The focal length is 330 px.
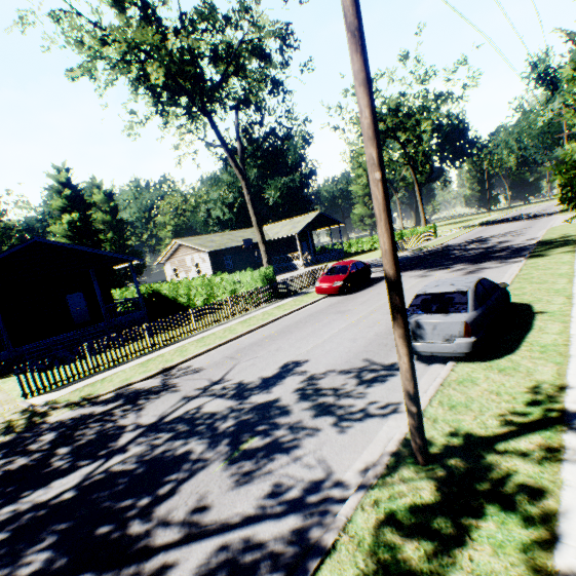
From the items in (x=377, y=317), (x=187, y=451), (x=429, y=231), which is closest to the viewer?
(x=187, y=451)

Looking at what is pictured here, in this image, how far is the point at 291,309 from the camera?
57.0 feet

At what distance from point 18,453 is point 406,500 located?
28.6 ft

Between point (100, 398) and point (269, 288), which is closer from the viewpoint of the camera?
point (100, 398)

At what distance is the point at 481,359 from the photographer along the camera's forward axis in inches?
293

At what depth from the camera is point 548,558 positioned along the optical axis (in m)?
3.12

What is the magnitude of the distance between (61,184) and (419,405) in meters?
68.8

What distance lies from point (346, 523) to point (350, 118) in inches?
2056

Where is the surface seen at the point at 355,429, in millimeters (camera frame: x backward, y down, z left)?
(-5957, 2602, -1238)

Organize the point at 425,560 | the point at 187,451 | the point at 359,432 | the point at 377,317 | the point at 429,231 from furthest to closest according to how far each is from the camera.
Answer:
the point at 429,231
the point at 377,317
the point at 187,451
the point at 359,432
the point at 425,560

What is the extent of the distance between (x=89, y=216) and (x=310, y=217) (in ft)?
132

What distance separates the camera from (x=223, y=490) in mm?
5045

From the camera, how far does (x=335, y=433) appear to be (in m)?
5.95

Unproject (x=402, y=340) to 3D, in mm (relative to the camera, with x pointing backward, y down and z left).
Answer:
(-4367, 701, -1522)

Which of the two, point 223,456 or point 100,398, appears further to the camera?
point 100,398

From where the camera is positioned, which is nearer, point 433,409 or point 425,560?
point 425,560

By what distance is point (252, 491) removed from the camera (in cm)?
491

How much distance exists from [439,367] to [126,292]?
1319 inches

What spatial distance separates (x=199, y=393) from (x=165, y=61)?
16782 mm

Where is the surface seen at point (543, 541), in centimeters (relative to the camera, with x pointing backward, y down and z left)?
(-328, 256, -258)

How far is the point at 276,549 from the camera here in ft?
12.7

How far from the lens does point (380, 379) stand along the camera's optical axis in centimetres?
772

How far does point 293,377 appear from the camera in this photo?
883 centimetres
